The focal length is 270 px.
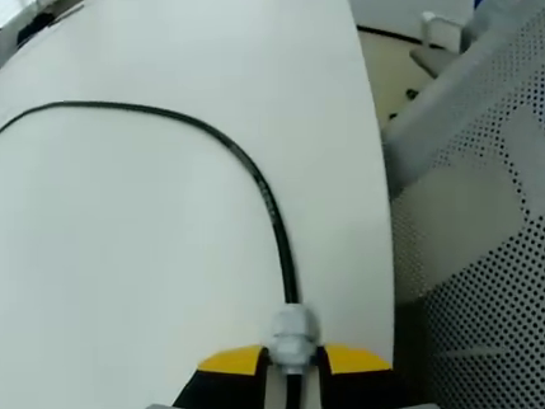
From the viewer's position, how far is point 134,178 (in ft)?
0.559

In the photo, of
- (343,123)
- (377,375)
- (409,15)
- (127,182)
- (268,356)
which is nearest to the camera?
(377,375)

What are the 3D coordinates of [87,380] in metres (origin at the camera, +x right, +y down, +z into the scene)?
(-0.111, 0.098, 0.103)

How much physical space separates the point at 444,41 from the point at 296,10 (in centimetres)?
224.1

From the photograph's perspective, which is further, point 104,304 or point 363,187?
point 363,187

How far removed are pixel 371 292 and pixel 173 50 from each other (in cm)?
31.9

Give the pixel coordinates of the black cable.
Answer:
(263, 187)

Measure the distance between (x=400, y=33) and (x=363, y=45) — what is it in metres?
0.451

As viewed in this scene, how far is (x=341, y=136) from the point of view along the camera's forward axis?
0.184 meters

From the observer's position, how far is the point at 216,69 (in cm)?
23.5

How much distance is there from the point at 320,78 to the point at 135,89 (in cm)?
18.0

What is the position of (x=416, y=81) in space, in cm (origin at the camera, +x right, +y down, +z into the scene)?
(96.9, -87.4, 153.6)

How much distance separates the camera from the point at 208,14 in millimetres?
330

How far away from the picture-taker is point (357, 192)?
0.524 ft

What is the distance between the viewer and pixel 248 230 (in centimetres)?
14.9

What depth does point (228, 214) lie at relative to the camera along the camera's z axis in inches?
6.06

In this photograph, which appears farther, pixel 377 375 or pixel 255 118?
pixel 255 118

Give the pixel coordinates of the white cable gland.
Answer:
[292, 333]

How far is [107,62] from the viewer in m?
0.275
